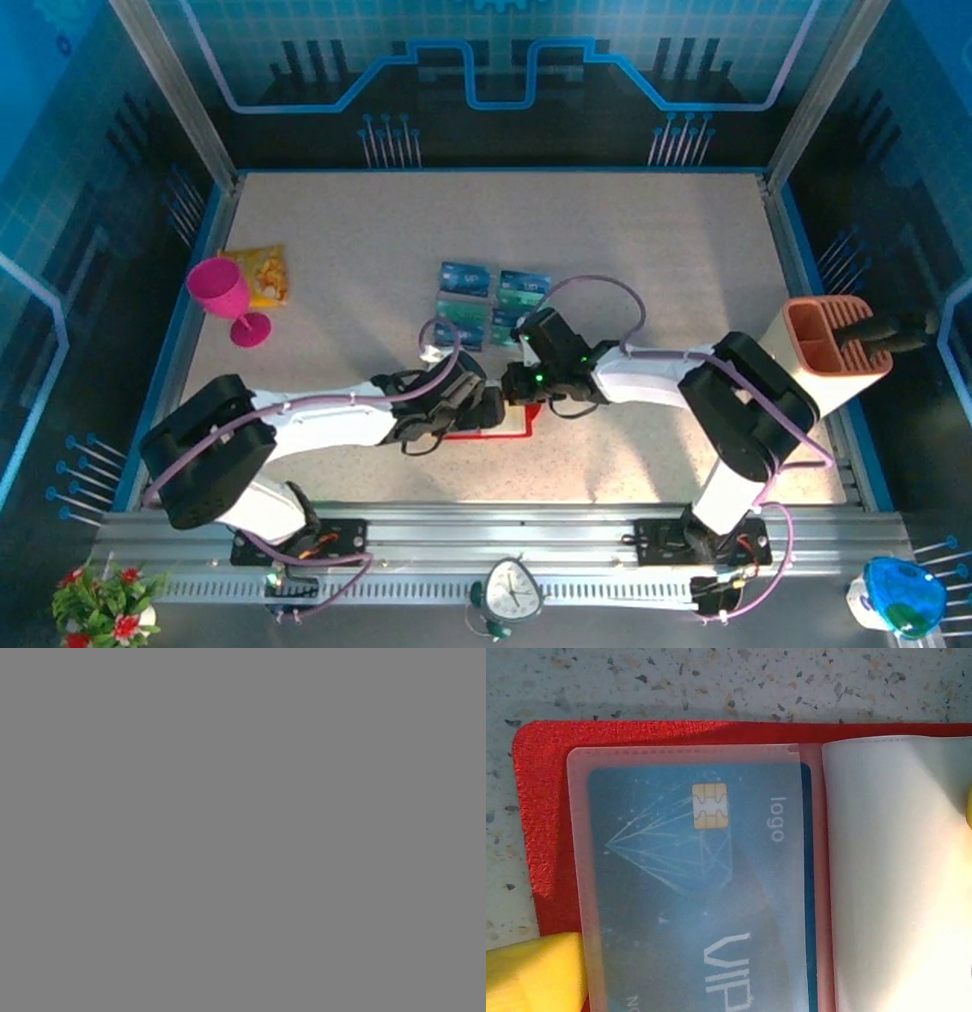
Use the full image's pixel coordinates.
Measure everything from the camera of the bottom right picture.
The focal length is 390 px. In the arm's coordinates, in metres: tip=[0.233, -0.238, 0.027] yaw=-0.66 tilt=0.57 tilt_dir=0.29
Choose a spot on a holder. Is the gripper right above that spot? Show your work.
Holder: pixel (535, 825)
Spot straight below the gripper: (762, 939)
Gap right in the image ≈ -0.055 m
Gap up in the image ≈ 0.031 m
Image right, in the arm's axes = (cos(yaw), sin(yaw)) = (cos(-0.66), sin(-0.66)) = (0.790, -0.613)
Image up, in the arm's axes = (-sin(yaw), cos(yaw)) = (0.613, 0.790)
Move = gap right * image right + gap up * image up = -0.055 * (0.790, -0.613) + 0.031 * (0.613, 0.790) = (-0.024, 0.058) m
New position = tip + move = (0.233, -0.238) + (-0.024, 0.058) = (0.209, -0.180) m
Length of the move = sqrt((-0.024)^2 + 0.058^2) = 0.063 m
Lined up (within 0.02 m)? 0.063 >= 0.02, so no
